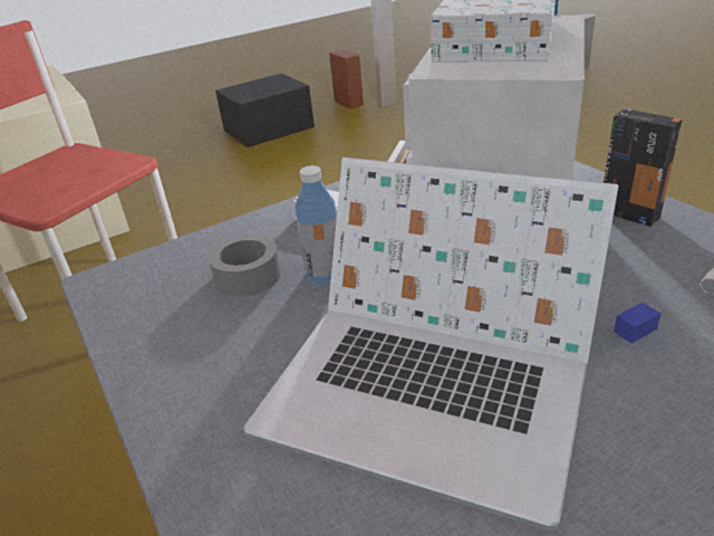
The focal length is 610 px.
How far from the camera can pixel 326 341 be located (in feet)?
2.723

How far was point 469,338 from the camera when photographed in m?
0.809

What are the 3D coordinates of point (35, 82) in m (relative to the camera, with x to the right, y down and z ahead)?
(-0.992, -0.572, 1.867)

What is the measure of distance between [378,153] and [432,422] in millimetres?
2301

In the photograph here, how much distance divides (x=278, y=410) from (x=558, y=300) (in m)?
0.371

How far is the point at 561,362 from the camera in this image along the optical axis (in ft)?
2.487

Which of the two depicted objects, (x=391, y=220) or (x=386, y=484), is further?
(x=391, y=220)

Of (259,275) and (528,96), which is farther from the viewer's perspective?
(259,275)

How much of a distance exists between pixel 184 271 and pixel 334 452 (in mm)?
488

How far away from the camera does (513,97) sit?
29.26 inches

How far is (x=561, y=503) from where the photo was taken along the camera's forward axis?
1.963 feet

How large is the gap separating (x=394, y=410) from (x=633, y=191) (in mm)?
592

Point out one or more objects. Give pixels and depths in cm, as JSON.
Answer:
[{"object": "laptop", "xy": [451, 335], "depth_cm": 81.8}, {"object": "block", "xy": [637, 322], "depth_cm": 78.4}, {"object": "box", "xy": [492, 30], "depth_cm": 78.1}]

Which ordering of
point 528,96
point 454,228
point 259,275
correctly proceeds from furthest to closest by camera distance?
point 259,275 → point 454,228 → point 528,96

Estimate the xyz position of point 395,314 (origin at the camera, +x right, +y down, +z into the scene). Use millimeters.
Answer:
(54, 65, 847)

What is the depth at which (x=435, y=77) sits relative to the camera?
0.765 m

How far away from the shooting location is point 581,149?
2730 millimetres

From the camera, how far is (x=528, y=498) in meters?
0.605
